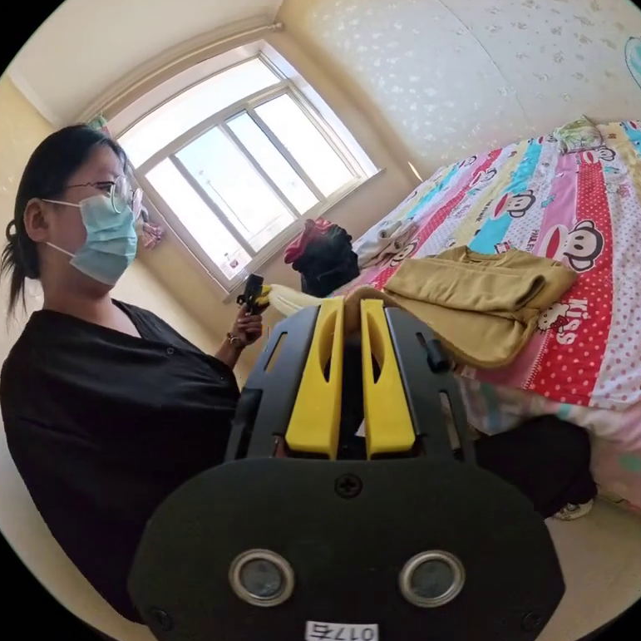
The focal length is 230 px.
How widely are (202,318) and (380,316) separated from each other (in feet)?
6.387

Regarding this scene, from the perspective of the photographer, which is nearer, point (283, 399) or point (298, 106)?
point (283, 399)

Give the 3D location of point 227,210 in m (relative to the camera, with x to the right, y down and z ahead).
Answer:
(-0.823, -0.922, 1.800)

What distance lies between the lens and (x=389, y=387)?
0.073 meters

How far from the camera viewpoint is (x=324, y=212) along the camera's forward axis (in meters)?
1.843

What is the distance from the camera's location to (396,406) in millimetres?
68

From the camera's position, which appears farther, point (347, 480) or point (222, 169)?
point (222, 169)

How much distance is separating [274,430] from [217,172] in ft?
7.430

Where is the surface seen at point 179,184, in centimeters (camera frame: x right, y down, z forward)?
(-124.8, -112.7, 160.1)

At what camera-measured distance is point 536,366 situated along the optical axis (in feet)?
0.833

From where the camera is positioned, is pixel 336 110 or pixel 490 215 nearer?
pixel 490 215

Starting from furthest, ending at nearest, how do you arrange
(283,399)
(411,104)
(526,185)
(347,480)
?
(411,104) → (526,185) → (283,399) → (347,480)

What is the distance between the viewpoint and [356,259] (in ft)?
3.688

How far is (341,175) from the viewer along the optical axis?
203.7 cm

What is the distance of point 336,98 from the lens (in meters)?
1.629

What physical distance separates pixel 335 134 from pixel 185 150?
1.431 metres

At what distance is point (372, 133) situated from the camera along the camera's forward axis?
1787 mm

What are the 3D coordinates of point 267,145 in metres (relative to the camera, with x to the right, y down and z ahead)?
(-0.534, -1.578, 1.747)

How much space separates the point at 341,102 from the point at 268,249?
162.9 cm

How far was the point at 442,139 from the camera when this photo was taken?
1.352m

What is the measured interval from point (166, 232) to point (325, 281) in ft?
4.642

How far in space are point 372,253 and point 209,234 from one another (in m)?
1.479

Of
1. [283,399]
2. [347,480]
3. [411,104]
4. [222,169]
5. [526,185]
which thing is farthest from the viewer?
[222,169]
